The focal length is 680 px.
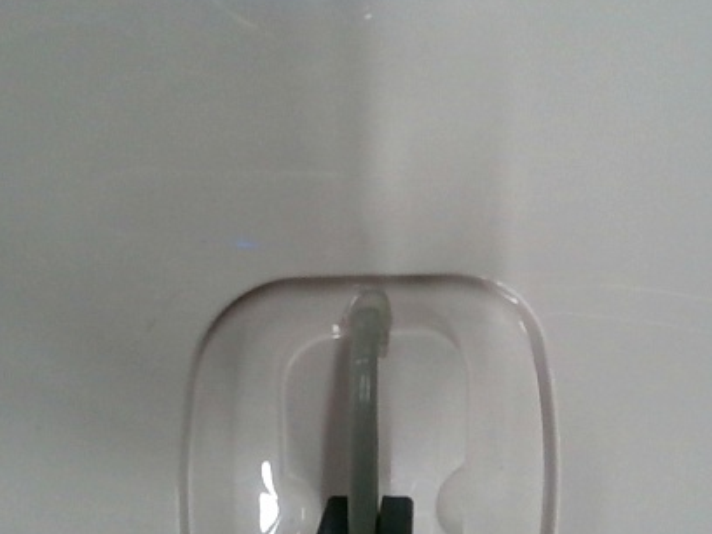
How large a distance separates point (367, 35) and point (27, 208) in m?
0.102

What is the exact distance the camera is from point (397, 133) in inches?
7.66

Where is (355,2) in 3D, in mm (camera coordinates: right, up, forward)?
(0, 72, 189)

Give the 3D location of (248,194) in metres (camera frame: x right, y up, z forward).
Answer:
(-0.030, 0.020, 0.194)

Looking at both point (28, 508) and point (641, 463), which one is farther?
point (641, 463)

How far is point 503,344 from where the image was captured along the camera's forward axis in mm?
205

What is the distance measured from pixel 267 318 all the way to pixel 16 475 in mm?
80

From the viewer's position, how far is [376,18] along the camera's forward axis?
0.190 meters

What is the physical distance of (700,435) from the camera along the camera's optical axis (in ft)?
0.686

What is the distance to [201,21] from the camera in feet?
0.622

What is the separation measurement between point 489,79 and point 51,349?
5.66 inches

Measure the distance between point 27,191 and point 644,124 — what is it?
176 millimetres

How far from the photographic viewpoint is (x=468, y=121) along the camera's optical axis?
7.73 inches

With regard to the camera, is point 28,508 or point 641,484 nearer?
point 28,508

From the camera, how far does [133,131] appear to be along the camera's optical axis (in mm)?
189

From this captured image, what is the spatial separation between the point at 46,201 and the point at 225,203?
4.6cm

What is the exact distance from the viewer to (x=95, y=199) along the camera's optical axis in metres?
0.189

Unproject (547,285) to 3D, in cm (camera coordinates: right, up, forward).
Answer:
(5.9, -0.6, 20.5)

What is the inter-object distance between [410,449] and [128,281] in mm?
94

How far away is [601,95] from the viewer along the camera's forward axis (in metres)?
0.200

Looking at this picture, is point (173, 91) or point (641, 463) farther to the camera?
point (641, 463)
